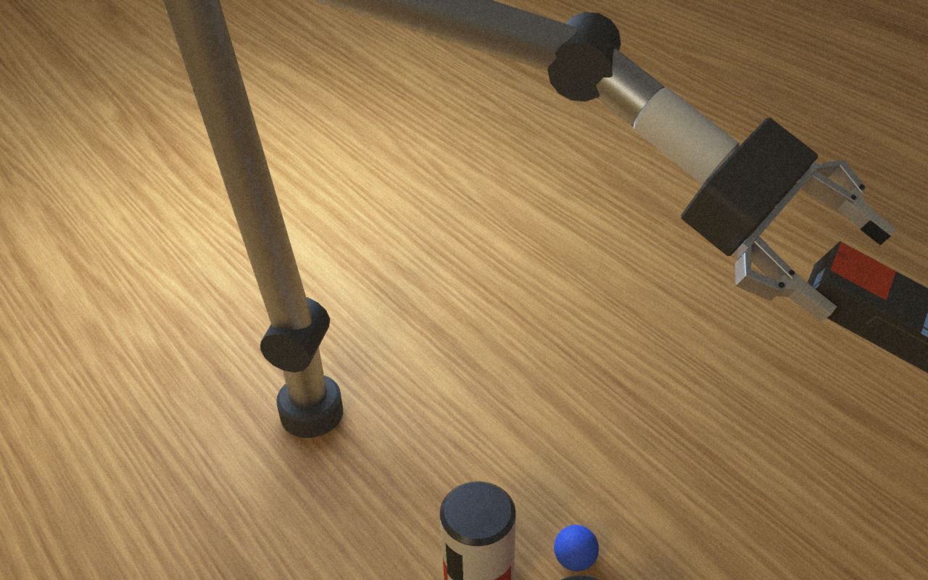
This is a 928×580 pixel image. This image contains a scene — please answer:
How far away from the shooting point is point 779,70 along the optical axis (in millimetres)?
1594

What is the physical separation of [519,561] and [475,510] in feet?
0.431

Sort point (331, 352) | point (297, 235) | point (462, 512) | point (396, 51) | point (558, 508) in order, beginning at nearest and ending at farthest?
point (462, 512), point (558, 508), point (331, 352), point (297, 235), point (396, 51)

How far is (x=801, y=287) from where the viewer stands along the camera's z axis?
700mm

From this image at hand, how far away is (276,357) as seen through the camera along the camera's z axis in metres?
0.931

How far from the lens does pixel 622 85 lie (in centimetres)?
75.0

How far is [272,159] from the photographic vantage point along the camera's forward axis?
1421mm

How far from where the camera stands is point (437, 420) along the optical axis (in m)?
1.020

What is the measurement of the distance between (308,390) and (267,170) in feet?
0.873

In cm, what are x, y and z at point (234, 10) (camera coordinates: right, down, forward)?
(-45.9, -55.9, 182.4)

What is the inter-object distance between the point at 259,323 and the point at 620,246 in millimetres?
491

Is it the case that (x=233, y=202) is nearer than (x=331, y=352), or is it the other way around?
(x=233, y=202)

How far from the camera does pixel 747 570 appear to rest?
34.38 inches

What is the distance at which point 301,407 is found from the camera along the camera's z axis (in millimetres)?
990

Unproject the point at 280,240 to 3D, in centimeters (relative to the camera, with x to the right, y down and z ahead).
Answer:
(-17.1, -4.6, 85.0)

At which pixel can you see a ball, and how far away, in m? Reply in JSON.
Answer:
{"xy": [576, 548], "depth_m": 0.851}

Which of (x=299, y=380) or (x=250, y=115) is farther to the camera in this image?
(x=299, y=380)

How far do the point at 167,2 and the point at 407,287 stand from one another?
1.833 ft
